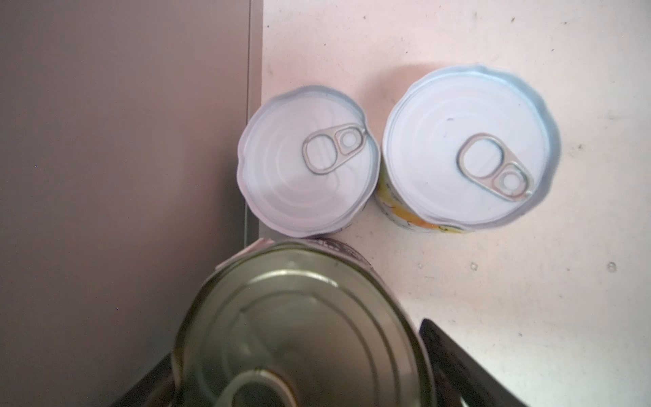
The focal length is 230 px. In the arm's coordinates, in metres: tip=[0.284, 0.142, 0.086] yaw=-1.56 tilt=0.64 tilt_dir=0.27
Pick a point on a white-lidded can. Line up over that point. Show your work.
White-lidded can: pixel (308, 150)
Spot straight below the gripper: (329, 292)
Offset right in the picture ≈ -0.004 m
Offset up in the picture ≈ 0.079 m
Picture right, in the arm's axes = (cos(yaw), sin(yaw)) = (cos(-1.56), sin(-1.56)) = (0.011, -1.000)
Picture up, in the arm's axes = (-sin(yaw), cos(yaw)) = (1.000, 0.011)
Move = offset right × picture right + offset up × picture up = -0.004 × (0.011, -1.000) + 0.079 × (1.000, 0.011) = (0.079, 0.005) m
New position = tip + move = (0.284, 0.142) + (0.079, 0.005) = (0.363, 0.147) m
Length of the move = √(0.079² + 0.005²) = 0.079 m
Lined up before the move (within 0.02 m)? 0.079 ≥ 0.02, so no
